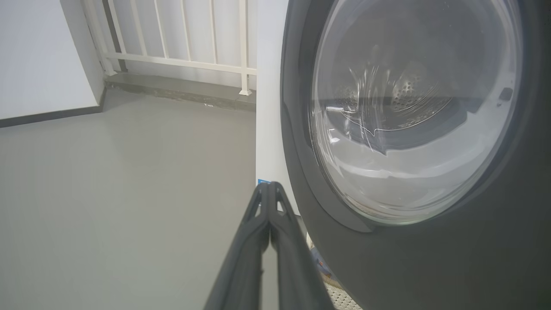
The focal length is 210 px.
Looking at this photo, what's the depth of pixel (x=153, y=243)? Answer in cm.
approximately 56.2 cm
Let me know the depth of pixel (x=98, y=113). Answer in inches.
approximately 45.4 in
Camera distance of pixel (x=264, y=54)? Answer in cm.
approximately 43.0 cm
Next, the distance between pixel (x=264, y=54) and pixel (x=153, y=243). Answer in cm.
approximately 55.2 cm
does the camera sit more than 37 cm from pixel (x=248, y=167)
yes
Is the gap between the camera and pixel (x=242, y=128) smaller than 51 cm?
no
